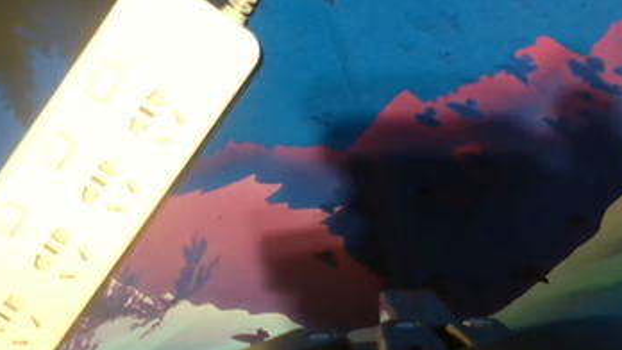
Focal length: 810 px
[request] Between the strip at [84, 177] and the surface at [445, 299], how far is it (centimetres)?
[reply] Around 20.3 cm, point to point.
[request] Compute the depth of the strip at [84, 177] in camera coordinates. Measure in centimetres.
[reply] About 40.6 cm.
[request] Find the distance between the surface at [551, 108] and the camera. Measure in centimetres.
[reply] About 42.8 cm.
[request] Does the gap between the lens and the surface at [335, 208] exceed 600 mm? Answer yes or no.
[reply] no
